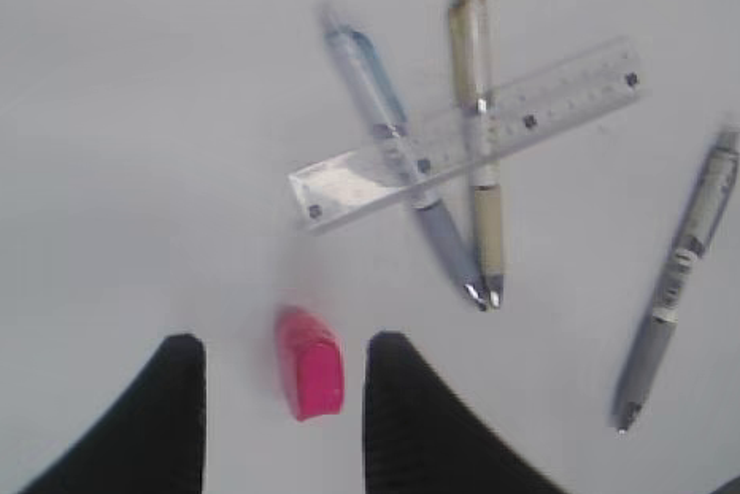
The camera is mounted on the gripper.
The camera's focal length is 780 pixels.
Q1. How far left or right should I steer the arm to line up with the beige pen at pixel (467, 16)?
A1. right: 77mm

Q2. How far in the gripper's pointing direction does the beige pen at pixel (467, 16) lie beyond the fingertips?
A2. about 227mm

